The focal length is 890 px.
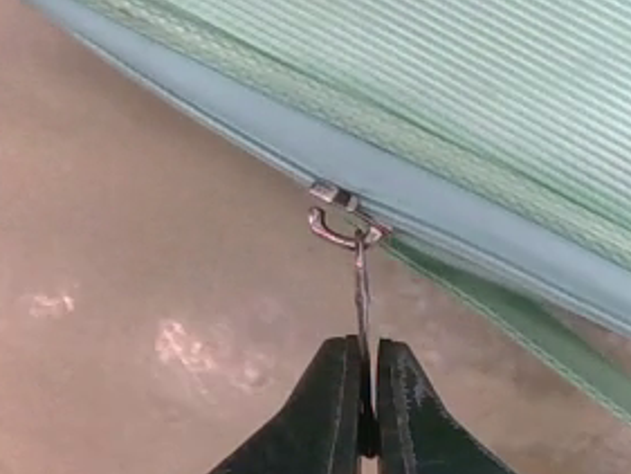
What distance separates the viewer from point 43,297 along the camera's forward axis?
0.23 meters

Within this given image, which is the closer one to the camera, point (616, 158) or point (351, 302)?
point (616, 158)

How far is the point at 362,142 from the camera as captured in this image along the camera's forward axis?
0.392ft

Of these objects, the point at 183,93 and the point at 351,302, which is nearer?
the point at 183,93

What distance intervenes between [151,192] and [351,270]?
5.4cm

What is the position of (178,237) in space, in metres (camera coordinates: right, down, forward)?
(-0.034, 0.000, 0.222)

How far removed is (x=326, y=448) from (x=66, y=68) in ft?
0.52

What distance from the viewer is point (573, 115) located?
114 millimetres

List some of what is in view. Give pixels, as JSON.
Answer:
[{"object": "slider", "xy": [342, 219]}]

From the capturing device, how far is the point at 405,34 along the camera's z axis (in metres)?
0.12

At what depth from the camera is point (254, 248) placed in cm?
21.8

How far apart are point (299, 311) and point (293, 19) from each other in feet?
0.35

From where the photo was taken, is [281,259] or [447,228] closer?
[447,228]

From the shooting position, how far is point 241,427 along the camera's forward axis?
0.726 feet

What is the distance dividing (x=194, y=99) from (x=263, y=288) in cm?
9.6

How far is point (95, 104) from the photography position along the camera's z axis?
22.5cm

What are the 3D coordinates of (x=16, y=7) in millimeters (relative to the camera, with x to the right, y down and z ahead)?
(-75, -58, 228)

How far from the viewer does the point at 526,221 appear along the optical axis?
11.5 cm
